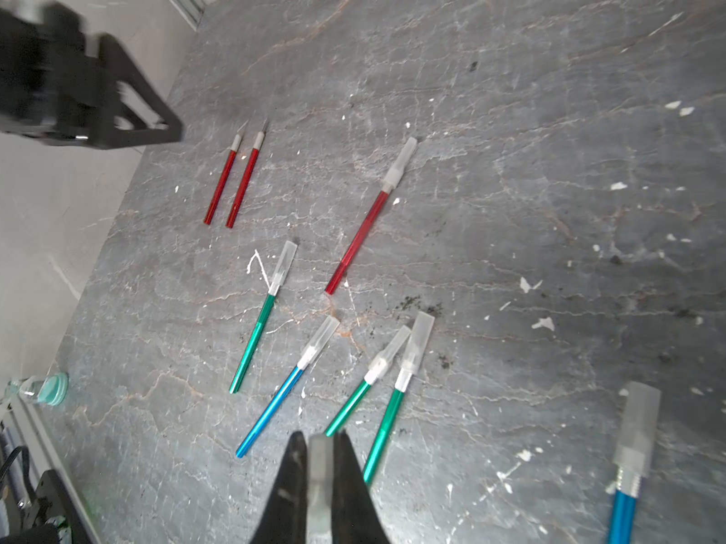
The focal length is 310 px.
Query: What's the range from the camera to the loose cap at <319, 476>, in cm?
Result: 7.8
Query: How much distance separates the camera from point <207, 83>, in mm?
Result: 444
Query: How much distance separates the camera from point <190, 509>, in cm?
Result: 26.2
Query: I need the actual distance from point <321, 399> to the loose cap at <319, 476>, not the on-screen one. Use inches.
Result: 6.8
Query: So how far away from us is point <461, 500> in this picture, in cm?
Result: 19.4
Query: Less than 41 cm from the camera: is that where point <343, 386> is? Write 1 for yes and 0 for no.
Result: 1
